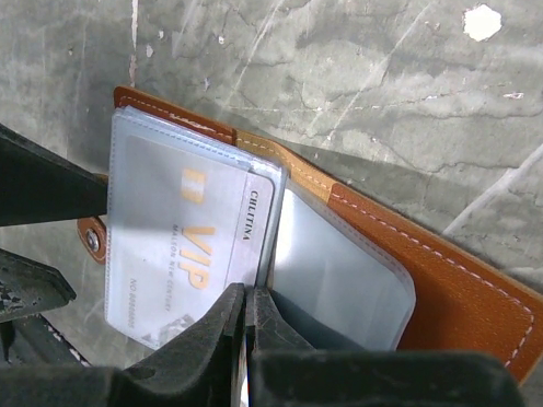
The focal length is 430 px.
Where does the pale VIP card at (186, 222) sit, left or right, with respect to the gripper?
left
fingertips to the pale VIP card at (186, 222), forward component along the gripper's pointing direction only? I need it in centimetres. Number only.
1.5
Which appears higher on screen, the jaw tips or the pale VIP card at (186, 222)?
the pale VIP card at (186, 222)
